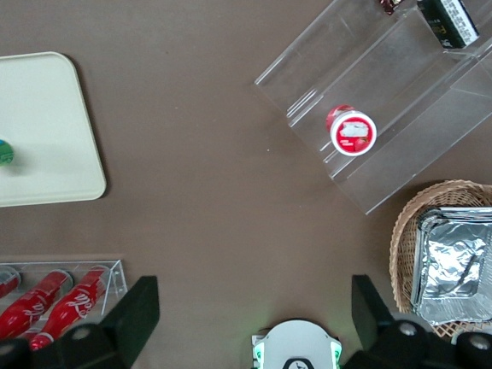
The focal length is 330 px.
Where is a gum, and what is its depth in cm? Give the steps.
Location: (4, 154)
Edge pixels: (7, 143), (7, 165)
Size in pixels = 165 - 143 = 22 px
Real size ≈ 4.0 cm
Distance from the camera = focal length * real size / size in pixels = 330 * 4.0 / 22 = 60.0 cm
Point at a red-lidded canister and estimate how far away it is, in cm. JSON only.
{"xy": [352, 132], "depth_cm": 39.9}
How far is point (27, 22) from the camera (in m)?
0.532
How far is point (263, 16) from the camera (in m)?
0.521
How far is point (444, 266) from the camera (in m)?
0.581
